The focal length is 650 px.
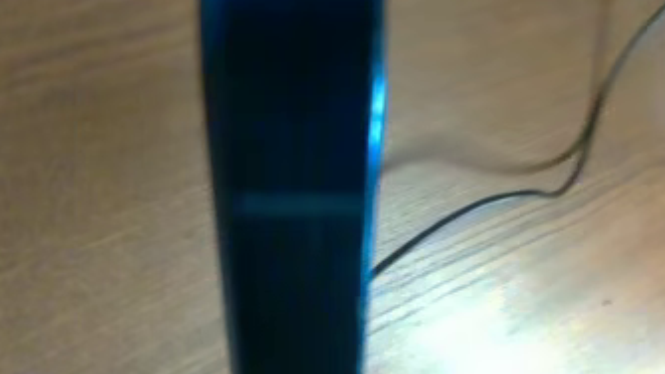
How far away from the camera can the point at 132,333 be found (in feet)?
0.918

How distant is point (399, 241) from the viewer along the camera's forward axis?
1.183 feet

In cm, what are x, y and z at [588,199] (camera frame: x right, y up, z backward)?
(18.1, -0.9, -45.7)

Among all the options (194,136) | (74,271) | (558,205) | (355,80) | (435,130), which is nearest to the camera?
(355,80)

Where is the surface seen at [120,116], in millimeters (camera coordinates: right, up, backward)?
(-87, 29, -267)

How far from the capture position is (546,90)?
41.7cm

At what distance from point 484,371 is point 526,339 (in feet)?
0.139

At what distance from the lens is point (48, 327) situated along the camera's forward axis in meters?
0.260

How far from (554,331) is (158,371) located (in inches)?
11.43

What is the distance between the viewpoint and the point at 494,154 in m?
0.396

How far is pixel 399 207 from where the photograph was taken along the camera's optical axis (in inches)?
14.09

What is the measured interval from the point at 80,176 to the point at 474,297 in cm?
24.9

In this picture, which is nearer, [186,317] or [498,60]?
[186,317]

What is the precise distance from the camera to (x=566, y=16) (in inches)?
16.44

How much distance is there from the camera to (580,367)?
48.0cm

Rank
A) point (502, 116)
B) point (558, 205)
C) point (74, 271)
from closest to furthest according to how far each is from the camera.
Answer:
point (74, 271), point (502, 116), point (558, 205)

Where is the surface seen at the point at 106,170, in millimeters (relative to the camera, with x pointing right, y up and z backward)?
(-93, 7, -266)

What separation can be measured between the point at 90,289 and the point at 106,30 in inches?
4.17

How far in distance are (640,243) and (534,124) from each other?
0.546 feet

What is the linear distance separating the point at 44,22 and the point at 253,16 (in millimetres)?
236

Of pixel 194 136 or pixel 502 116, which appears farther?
pixel 502 116

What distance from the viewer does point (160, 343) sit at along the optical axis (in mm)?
288

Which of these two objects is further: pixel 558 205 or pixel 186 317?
pixel 558 205
